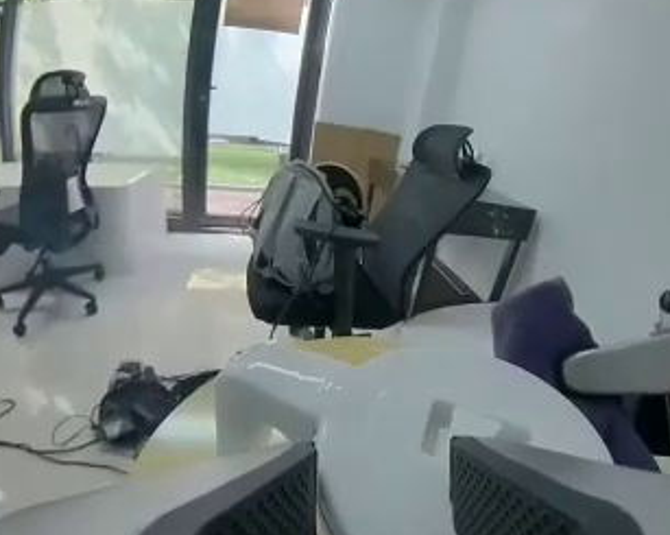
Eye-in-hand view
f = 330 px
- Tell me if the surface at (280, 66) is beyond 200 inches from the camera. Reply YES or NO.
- NO.
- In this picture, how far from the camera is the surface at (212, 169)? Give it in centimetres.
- About 243.5 centimetres.
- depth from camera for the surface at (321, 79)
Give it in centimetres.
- About 208.6 centimetres.
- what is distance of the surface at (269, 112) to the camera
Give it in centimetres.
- About 231.1 centimetres.
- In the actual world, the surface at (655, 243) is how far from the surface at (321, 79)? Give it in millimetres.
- About 2112 millimetres.
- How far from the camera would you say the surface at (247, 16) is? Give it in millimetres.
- About 1977 millimetres.
